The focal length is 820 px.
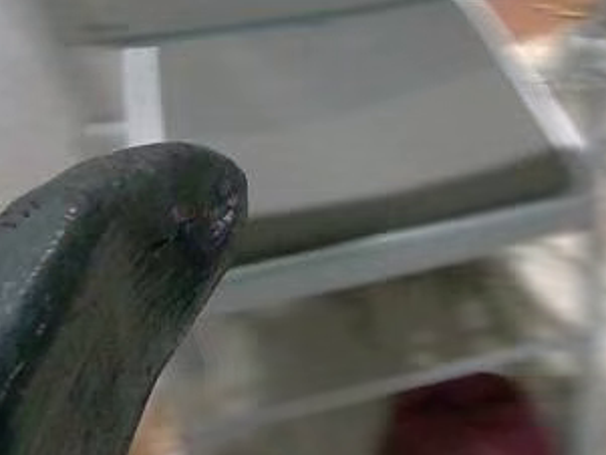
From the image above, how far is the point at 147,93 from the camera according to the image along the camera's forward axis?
0.75m

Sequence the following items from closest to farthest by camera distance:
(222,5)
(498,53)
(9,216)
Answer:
(9,216), (222,5), (498,53)

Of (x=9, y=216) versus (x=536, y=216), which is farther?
(x=536, y=216)

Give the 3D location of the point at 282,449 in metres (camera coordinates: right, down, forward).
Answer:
(-0.020, 0.249, 0.962)

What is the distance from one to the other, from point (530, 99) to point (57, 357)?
711 mm

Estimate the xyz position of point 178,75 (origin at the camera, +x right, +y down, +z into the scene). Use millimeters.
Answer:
(-120, -148, 788)

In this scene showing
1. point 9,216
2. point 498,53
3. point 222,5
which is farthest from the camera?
point 498,53

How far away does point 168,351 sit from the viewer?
0.312 feet

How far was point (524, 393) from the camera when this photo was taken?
3.157 ft

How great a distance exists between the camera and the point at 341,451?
952 millimetres

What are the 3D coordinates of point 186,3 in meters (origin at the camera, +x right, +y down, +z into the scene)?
(-0.071, -0.137, 0.491)

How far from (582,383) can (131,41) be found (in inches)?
23.20

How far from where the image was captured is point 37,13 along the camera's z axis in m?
0.47

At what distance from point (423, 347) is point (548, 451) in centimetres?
19.6

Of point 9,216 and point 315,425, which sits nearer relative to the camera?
point 9,216

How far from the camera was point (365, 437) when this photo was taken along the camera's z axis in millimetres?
958

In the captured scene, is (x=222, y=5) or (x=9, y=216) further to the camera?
(x=222, y=5)

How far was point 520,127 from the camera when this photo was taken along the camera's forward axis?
0.70 metres

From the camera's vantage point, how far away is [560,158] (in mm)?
684

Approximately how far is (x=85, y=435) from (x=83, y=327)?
1.0cm

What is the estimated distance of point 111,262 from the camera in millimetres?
76

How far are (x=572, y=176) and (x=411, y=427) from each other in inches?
15.90
